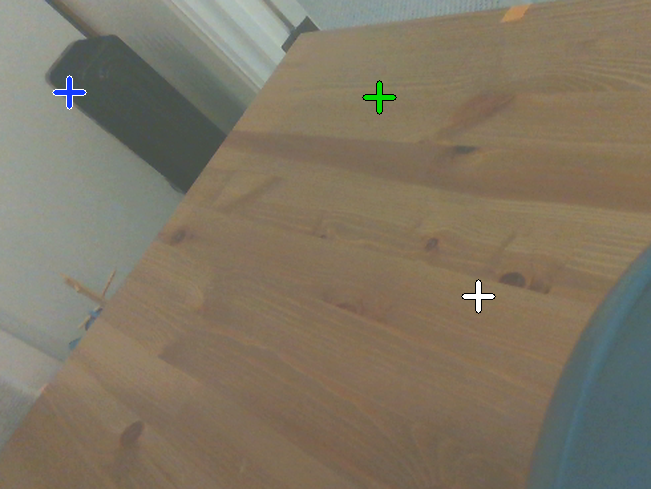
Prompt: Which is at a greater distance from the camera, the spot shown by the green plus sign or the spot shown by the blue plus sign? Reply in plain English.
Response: The spot shown by the blue plus sign is farther.

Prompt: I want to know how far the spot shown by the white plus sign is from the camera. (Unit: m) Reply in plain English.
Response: I'd estimate 0.459 m.

